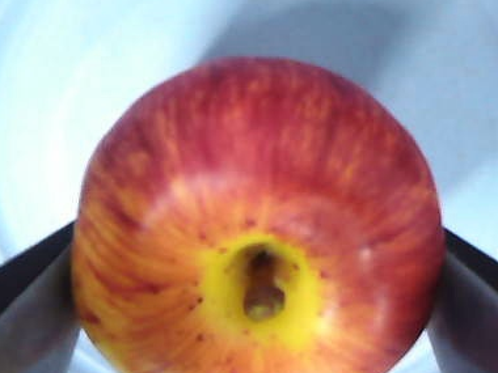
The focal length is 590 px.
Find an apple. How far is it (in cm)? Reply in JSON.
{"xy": [261, 240], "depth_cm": 9.2}
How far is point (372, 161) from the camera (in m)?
0.10
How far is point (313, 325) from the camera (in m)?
0.10
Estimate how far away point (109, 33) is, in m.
0.16
